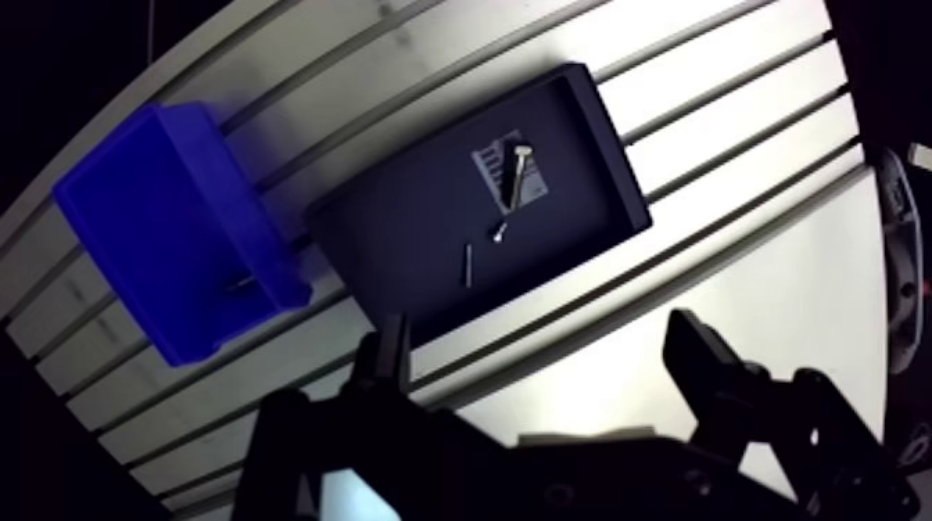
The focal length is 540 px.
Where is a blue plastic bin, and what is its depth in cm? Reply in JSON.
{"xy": [157, 200], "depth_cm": 35.7}
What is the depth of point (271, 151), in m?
0.353
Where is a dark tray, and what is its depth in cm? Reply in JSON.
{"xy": [395, 221], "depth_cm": 37.2}
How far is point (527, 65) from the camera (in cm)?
33.9
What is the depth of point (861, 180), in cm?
36.5
